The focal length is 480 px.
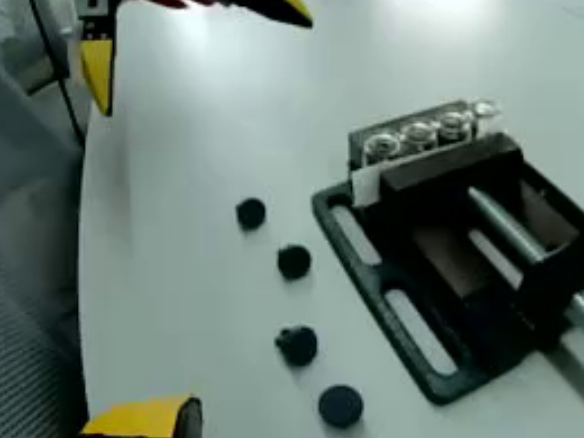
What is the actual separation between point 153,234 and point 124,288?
0.145 feet

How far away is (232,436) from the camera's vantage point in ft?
0.649

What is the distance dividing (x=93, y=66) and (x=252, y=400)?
0.710ft

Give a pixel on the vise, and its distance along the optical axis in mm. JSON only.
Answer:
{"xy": [481, 252], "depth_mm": 213}

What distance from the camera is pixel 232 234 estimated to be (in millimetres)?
291

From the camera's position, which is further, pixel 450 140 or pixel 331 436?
pixel 450 140

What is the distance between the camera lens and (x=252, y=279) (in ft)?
0.858

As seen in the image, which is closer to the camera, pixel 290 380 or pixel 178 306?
pixel 290 380

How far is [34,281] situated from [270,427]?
19.0 cm

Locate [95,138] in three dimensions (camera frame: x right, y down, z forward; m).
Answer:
(-0.185, -0.068, 0.411)

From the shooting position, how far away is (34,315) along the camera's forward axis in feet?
0.878

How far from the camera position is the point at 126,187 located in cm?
34.5

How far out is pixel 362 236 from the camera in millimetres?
269

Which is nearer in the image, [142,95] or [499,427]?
[499,427]

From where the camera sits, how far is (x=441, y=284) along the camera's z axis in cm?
21.0

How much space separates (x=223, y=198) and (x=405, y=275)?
13.8 cm

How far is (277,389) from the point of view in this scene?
0.693ft

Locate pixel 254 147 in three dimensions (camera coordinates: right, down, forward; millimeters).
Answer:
(-28, -52, 354)
